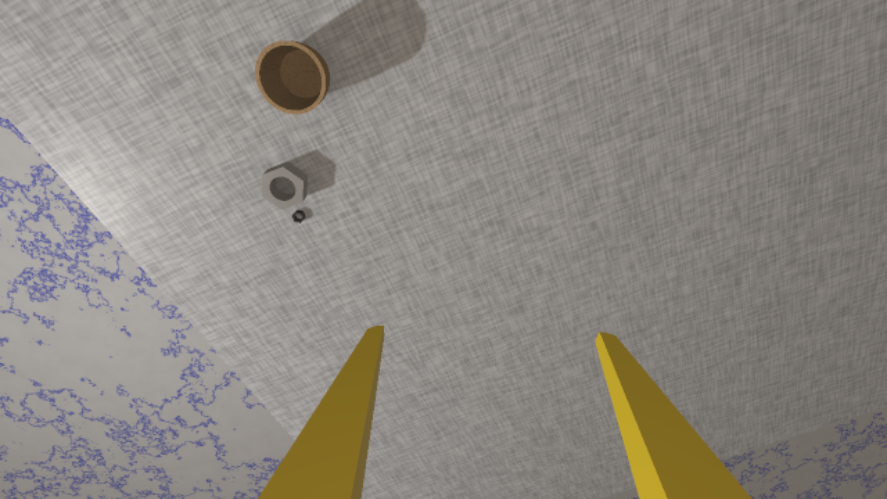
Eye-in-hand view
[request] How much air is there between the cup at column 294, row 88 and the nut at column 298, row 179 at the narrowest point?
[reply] About 4.9 cm.
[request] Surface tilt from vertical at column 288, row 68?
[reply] About 89°.
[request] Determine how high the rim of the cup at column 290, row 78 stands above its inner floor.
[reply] About 3.7 cm.
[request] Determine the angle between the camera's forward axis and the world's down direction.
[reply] About 27°.
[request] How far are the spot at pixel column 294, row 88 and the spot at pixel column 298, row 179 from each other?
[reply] About 6.9 cm.
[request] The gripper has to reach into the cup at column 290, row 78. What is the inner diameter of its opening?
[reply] About 4.0 cm.
